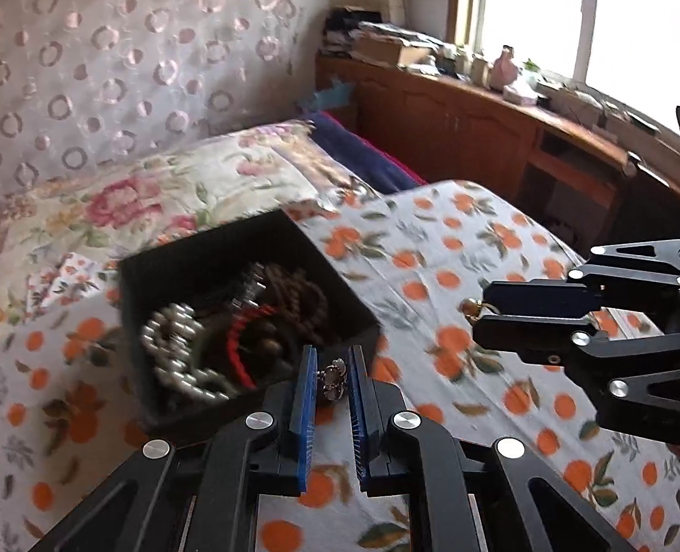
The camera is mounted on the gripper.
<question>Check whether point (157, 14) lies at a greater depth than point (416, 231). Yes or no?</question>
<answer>yes</answer>
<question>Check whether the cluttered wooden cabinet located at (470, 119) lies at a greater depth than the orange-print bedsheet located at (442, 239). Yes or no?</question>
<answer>yes</answer>
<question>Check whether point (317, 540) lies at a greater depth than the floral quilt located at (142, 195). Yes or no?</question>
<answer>no</answer>
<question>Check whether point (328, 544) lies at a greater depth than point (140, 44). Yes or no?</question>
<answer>no</answer>
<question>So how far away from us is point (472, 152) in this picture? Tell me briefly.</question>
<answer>Measured from the camera, point (472, 152) is 131.5 cm away.</answer>
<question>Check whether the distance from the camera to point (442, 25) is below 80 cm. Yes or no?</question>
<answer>no</answer>
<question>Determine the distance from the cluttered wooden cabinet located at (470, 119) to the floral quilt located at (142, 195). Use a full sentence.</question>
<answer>The real-world distance between the cluttered wooden cabinet located at (470, 119) and the floral quilt located at (142, 195) is approximately 128.7 cm.</answer>
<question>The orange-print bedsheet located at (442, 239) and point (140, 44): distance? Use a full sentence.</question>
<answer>distance from the orange-print bedsheet located at (442, 239) to point (140, 44) is roughly 189.8 cm</answer>
